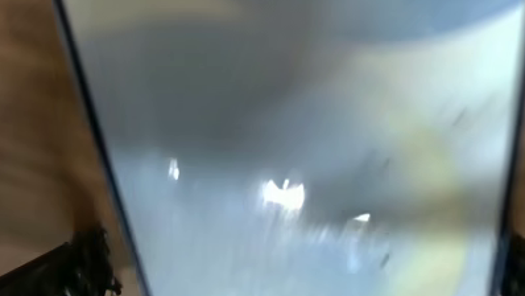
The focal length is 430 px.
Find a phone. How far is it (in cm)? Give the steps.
Position in the image: (305, 97)
Opposite edges: (87, 109), (524, 109)
Apparent size = 524 − 87 = 437 px
Actual size ≈ 8.4 cm
Distance from the camera = focal length × actual size / apparent size = 430 × 8.4 / 437 = 8.3 cm
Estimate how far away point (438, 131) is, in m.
0.083
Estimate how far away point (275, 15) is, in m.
0.073
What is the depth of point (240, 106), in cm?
8.0
